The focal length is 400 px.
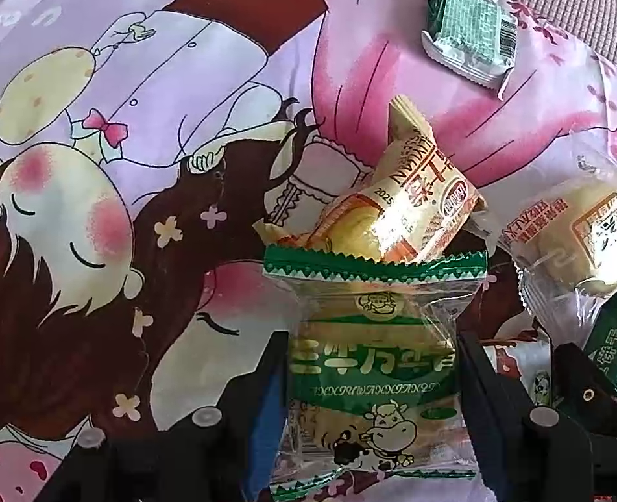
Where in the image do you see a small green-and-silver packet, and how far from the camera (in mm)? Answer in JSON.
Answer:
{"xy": [470, 33], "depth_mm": 186}

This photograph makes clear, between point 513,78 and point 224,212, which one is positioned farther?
point 513,78

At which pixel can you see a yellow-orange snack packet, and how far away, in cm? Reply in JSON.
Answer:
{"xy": [405, 204], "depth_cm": 14.1}

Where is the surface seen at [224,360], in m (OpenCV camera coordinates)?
(-0.036, 0.045, 0.159)

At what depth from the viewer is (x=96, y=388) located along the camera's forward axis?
149mm

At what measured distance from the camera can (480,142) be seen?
0.645 feet

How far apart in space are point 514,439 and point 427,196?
100 mm

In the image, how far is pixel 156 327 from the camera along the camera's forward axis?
16.0cm

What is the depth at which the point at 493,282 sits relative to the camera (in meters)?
0.17

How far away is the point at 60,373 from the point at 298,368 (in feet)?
0.39

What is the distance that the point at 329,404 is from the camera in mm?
99

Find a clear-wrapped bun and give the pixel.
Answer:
(592, 236)

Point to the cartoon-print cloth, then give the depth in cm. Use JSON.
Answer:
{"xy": [126, 132], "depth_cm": 17.0}

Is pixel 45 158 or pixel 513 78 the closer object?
pixel 45 158

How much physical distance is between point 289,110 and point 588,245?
0.15 meters

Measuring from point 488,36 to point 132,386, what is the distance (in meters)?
0.26

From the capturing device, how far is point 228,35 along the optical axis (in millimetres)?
189

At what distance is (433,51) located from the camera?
0.19m

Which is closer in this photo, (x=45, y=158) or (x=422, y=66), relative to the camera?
(x=45, y=158)

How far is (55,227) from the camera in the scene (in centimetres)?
16.0

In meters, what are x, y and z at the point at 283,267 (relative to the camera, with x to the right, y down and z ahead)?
(-0.007, 0.005, 0.112)
